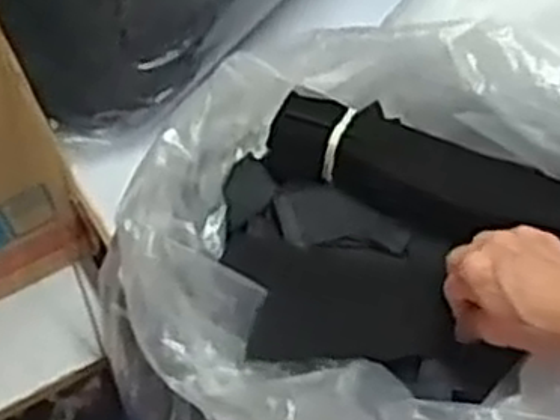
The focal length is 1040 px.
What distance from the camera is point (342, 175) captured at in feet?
2.450

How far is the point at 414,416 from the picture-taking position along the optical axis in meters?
0.620

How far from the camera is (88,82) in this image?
868mm

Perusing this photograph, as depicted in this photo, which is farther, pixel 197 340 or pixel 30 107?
pixel 30 107

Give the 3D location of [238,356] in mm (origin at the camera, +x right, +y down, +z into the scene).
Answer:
(-27, 97, 688)

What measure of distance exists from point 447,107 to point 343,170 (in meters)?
0.086

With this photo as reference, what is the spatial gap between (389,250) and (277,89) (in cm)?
14.3

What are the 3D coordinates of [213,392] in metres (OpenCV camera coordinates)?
(-0.044, 0.120, 0.684)

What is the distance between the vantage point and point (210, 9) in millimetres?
851

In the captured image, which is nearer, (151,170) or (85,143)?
(151,170)

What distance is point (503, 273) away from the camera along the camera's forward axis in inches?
24.01

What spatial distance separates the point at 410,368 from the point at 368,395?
0.185 ft

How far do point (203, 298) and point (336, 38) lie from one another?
206 mm

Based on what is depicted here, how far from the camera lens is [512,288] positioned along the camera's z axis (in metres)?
0.602

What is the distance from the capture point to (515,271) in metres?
0.609

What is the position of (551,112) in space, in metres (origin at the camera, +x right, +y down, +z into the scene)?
(0.182, -0.066, 0.690)

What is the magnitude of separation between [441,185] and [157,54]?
271 mm

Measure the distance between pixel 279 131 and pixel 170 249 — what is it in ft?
0.424

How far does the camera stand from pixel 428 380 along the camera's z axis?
68.3 cm

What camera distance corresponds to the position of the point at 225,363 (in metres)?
0.687

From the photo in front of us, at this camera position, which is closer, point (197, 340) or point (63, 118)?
point (197, 340)
